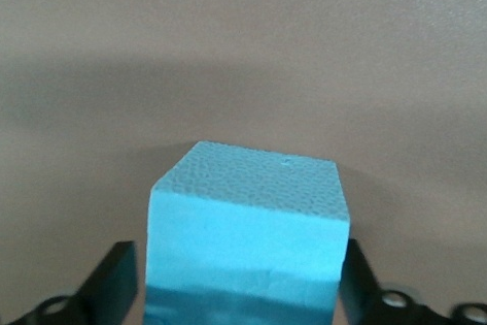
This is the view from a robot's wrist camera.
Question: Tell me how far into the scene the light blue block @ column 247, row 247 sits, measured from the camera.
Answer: 4.5 inches.

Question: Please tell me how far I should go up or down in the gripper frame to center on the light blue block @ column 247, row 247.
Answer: 1.0 inches up.

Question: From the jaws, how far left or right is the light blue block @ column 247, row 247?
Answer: 0.2 inches to the right.

